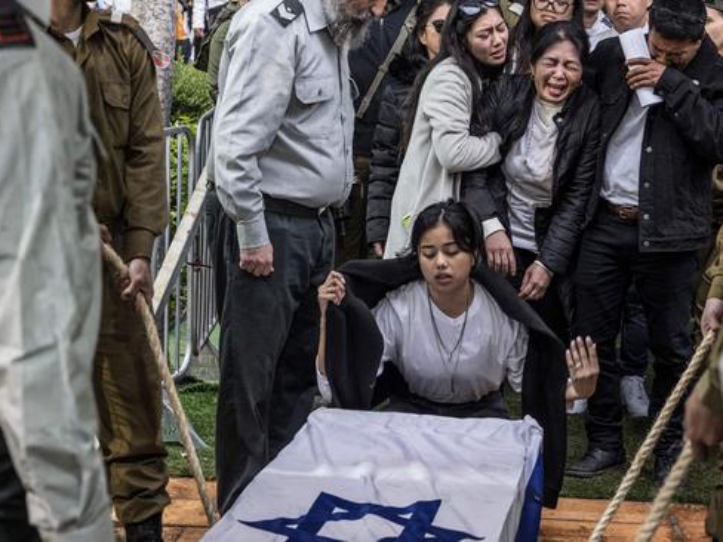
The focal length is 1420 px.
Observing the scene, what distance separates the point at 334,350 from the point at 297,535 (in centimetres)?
115

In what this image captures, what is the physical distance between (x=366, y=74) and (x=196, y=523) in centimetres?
291

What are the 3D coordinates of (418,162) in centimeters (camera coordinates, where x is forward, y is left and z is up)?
(592, -24, 45)

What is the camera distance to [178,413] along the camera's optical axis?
14.6 feet

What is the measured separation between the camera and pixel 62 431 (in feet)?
7.06

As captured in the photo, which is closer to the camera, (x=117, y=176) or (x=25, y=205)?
(x=25, y=205)

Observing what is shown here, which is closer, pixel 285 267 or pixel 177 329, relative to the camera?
pixel 285 267

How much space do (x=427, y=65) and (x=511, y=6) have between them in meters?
1.11

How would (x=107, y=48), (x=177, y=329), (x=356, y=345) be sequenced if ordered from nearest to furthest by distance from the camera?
(x=107, y=48) → (x=356, y=345) → (x=177, y=329)

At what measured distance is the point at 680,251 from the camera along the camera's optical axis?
5690mm

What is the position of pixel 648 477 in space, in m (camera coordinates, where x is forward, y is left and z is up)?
(5.79, -1.18, -0.85)

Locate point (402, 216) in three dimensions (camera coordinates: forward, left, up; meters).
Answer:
(5.93, -0.17, 0.23)

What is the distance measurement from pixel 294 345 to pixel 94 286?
9.79 feet

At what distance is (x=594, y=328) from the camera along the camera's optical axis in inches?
234

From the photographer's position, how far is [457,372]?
17.7ft

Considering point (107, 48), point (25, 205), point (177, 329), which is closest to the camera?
point (25, 205)

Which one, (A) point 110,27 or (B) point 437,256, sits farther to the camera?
(B) point 437,256

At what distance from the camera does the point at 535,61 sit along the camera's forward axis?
5.89 meters

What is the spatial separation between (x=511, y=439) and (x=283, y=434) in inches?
38.1

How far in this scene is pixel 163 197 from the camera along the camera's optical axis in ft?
15.2

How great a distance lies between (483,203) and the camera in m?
5.85

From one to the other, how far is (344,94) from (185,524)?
1670 mm

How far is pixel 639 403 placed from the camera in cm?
663
